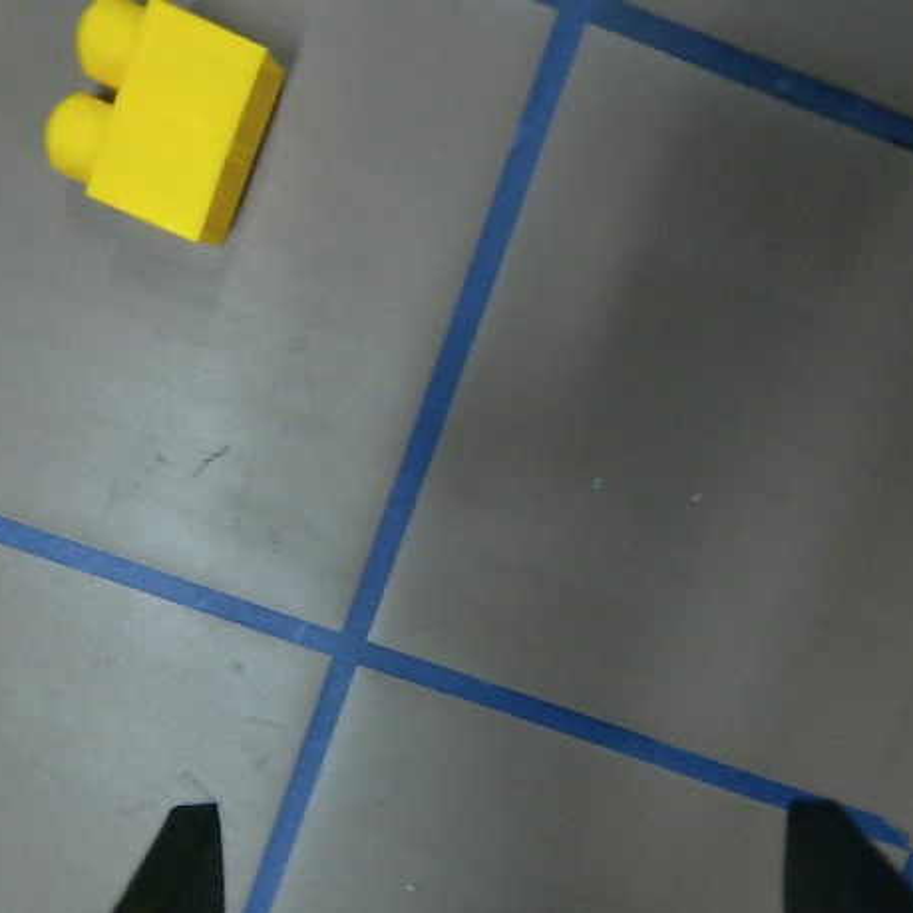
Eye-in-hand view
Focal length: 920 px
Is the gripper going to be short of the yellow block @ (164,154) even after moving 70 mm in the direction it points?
Yes.
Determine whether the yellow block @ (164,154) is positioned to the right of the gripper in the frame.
No.
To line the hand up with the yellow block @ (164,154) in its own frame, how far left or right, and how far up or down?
Left by 97 mm / up by 143 mm.
